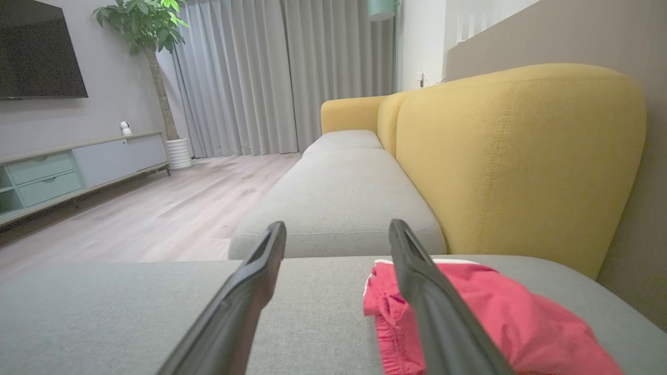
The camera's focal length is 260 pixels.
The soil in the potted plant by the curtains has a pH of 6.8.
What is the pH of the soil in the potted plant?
A pH of 6.8.

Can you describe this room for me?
This looks like a living room with a grey and yellow sofa, a pale wood-look floor and long grey curtains. A low cabinet stands along the left wall near a tall potted plant. A red garment lies on the sofa in front of the gripper.

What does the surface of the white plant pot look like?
The pot has horizontal ridges running around it.

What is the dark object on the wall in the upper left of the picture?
It is a wall-mounted television.

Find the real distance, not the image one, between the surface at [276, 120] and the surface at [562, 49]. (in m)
3.51

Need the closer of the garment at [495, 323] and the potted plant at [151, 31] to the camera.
garment

